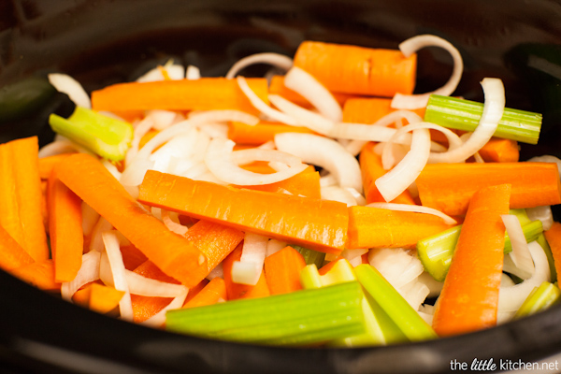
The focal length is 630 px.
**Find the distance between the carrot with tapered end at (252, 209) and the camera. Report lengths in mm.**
I'd say 246 millimetres.

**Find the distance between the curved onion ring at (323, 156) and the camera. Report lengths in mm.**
I'd say 298 millimetres.

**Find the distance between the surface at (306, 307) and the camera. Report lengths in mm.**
I'd say 214 millimetres.

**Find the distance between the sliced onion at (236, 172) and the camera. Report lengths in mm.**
I'd say 270 millimetres.

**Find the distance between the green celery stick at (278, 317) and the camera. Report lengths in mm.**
I'd say 213 millimetres.

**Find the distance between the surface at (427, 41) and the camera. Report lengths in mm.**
I'd say 309 millimetres.

